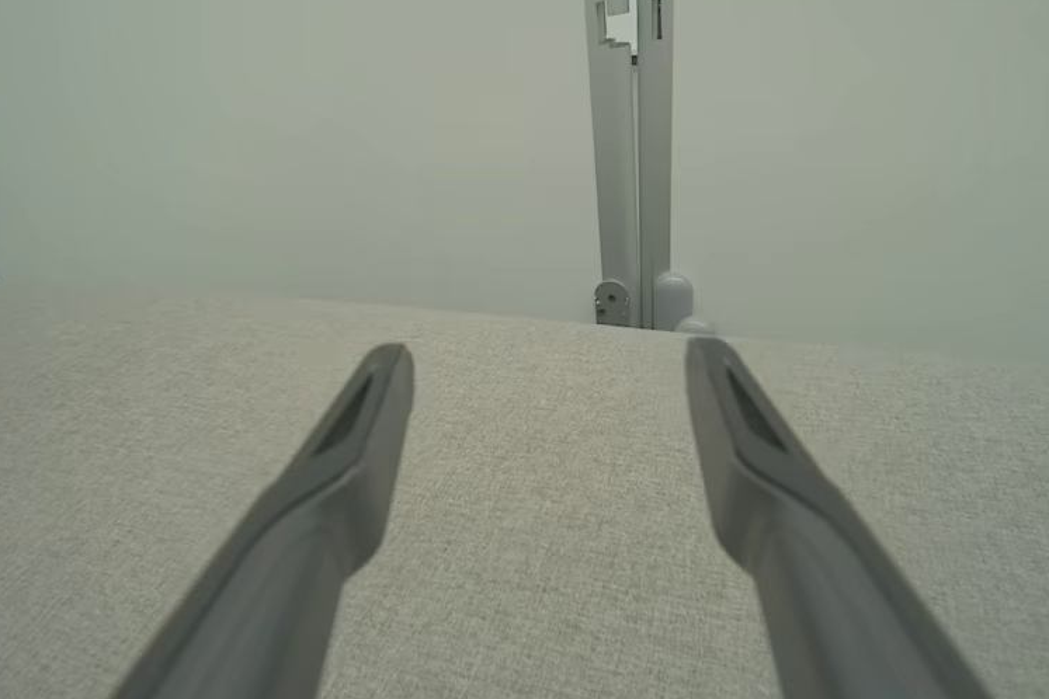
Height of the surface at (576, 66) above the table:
10.1 cm
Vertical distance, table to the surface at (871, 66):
9.3 cm
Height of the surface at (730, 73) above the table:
8.9 cm
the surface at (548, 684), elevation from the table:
0.0 cm
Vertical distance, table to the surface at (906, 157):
1.7 cm
